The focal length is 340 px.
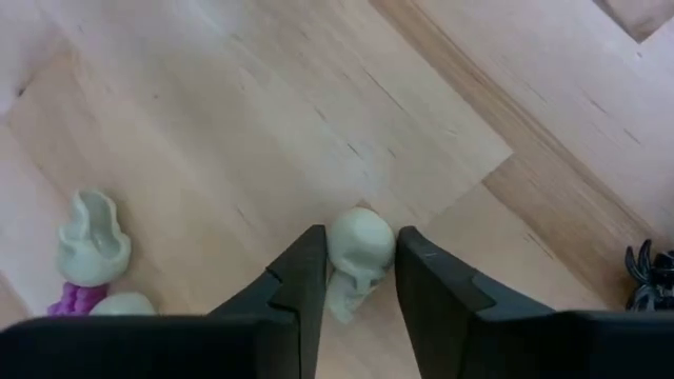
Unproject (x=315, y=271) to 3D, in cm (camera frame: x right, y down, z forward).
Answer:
(-0.4, 1.8, 7.6)

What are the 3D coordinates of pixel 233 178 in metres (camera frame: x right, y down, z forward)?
(-0.036, -0.004, 0.121)

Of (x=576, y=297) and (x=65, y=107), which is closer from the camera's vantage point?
(x=576, y=297)

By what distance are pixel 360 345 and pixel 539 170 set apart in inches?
3.11

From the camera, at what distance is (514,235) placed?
0.10 m

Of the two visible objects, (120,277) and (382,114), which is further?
(120,277)

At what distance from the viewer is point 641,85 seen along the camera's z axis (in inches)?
3.74

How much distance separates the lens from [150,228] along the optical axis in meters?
0.13

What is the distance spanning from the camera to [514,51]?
10.1 centimetres

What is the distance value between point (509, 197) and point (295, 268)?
69 mm

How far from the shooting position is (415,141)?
108 millimetres

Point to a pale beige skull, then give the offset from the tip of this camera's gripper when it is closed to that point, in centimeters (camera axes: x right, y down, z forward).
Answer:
[358,258], offset (-0.3, 0.2, -0.4)

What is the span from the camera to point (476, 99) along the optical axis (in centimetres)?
10.4

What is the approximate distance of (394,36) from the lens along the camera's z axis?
10.8cm

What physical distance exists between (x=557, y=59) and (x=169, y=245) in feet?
0.47

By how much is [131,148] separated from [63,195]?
0.120 feet

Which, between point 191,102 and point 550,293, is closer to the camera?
point 550,293

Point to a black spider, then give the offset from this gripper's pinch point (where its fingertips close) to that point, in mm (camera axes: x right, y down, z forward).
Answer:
(648, 276), offset (77, 6, -14)

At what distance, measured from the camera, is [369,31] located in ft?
0.36
